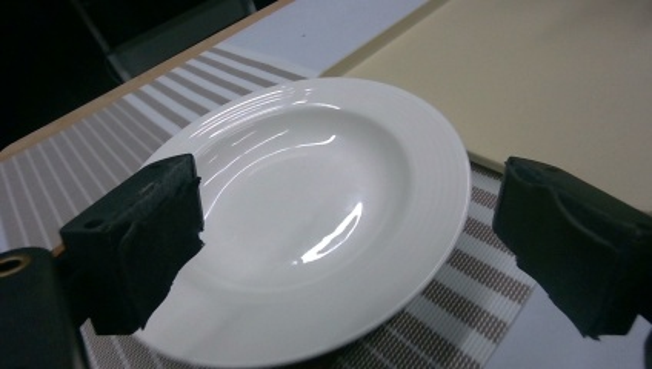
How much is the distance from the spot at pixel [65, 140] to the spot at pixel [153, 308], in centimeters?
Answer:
They're about 38.1 centimeters apart.
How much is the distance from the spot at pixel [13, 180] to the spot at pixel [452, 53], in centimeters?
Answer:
They're about 43.8 centimeters apart.
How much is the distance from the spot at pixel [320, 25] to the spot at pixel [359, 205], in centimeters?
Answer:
They're about 31.7 centimeters apart.
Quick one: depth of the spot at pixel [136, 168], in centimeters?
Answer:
Roughly 29.2 centimeters from the viewpoint.
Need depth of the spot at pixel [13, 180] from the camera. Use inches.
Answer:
It's roughly 12.6 inches from the lens.
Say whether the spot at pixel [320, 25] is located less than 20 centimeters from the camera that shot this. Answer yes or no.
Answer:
No.
